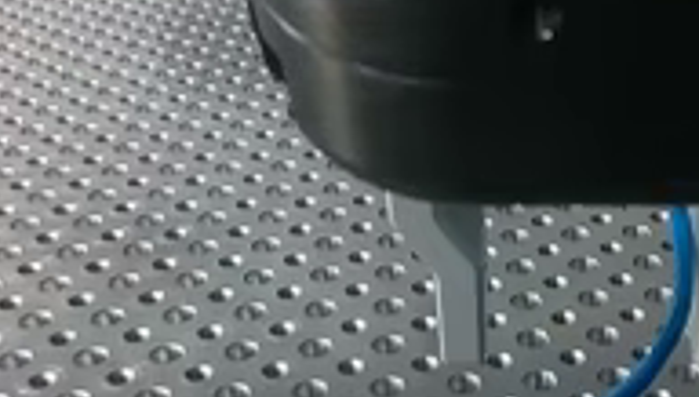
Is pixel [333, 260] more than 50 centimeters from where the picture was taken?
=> nope
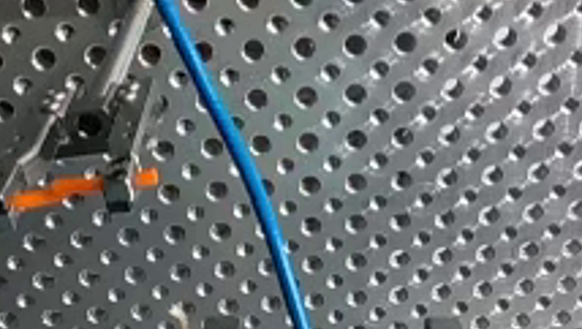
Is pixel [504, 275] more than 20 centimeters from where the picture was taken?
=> yep
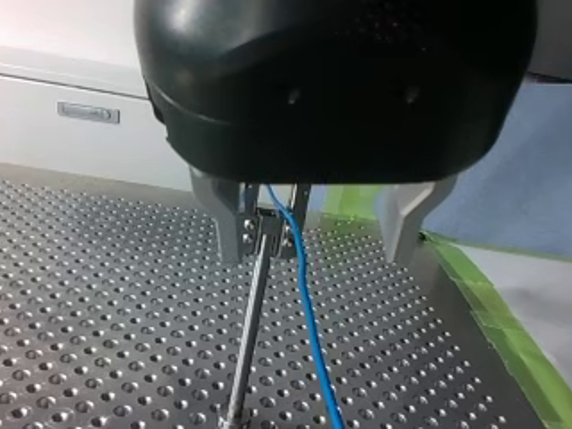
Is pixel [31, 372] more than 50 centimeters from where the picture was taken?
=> nope
